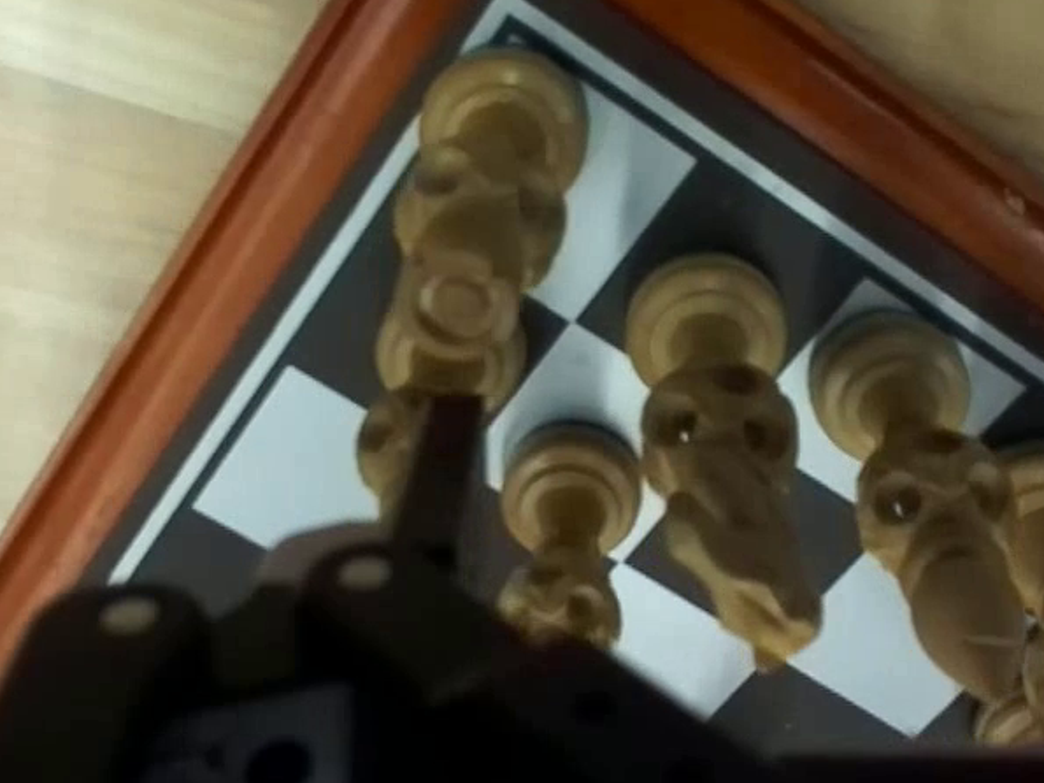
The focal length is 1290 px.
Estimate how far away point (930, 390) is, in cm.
23.1
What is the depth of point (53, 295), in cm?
26.5
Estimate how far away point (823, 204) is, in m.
0.235
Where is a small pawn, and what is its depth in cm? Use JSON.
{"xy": [576, 476], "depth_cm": 24.4}
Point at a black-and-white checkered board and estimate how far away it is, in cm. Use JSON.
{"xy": [678, 195], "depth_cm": 23.5}
